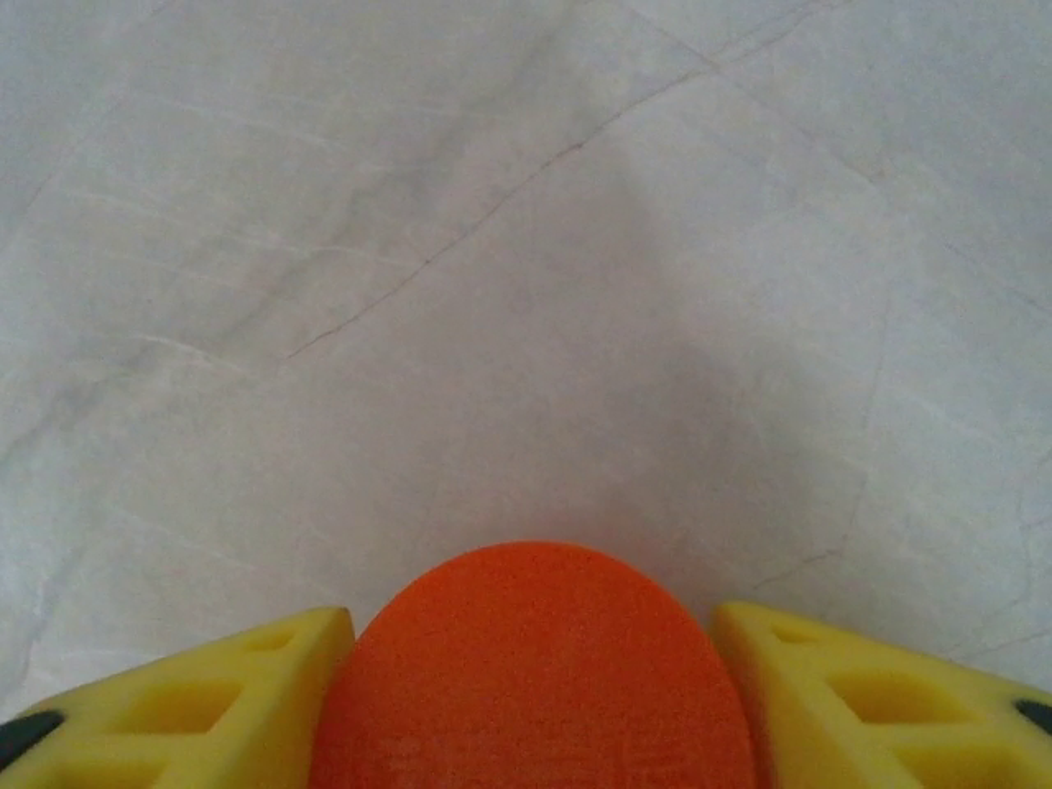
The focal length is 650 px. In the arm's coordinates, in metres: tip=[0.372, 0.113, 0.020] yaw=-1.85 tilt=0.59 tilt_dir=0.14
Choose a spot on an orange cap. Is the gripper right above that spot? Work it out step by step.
Orange cap: at (535, 681)
Spot straight below the gripper: (528, 640)
Gap right in the picture ≈ 0.006 m
Gap up in the picture ≈ 0.002 m
Picture right, in the arm's axes = (cos(yaw), sin(yaw)) = (cos(-1.85), sin(-1.85)) = (-0.276, -0.961)
Picture up, in the arm's axes = (-sin(yaw), cos(yaw)) = (0.961, -0.276)
Move = gap right · picture right + gap up · picture up = 0.006 · (-0.276, -0.961) + 0.002 · (0.961, -0.276) = (0.000, -0.006) m
Goal = tip + move = (0.372, 0.113) + (0.000, -0.006) = (0.372, 0.107) m
Length of the move = √(0.000² + (-0.006)²) = 0.006 m
Lined up (within 0.02 m)? 0.006 < 0.02, so yes
